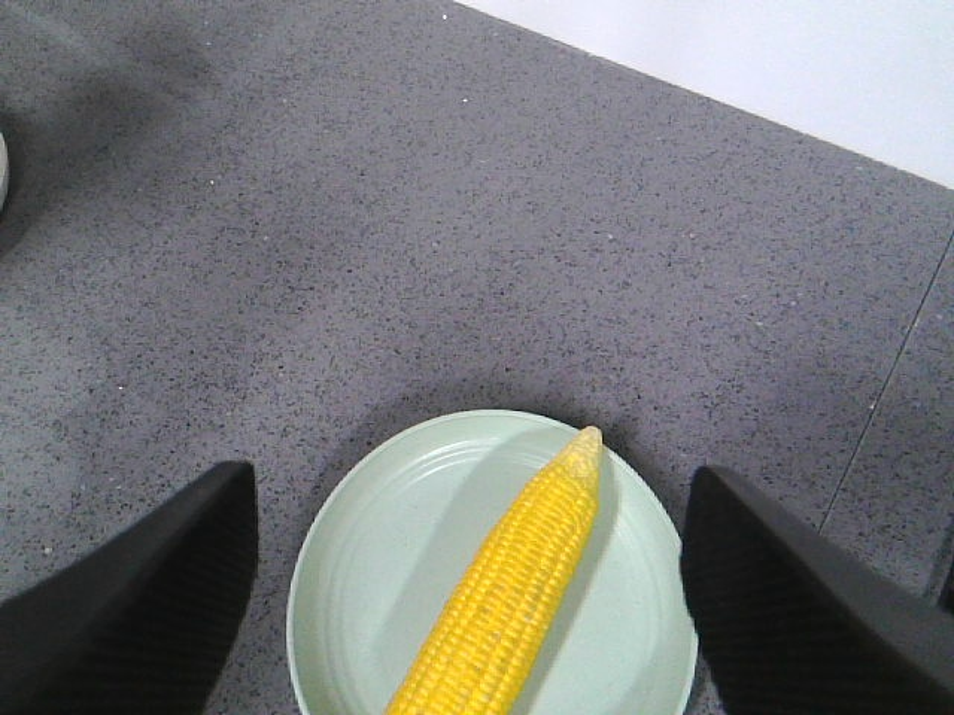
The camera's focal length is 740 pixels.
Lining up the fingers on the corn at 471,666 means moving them 2 mm to the left and 176 mm down.
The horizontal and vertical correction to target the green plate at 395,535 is 42 mm to the left and 168 mm down.
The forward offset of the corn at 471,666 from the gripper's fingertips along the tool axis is 145 mm.
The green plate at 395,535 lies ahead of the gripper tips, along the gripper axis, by 226 mm.
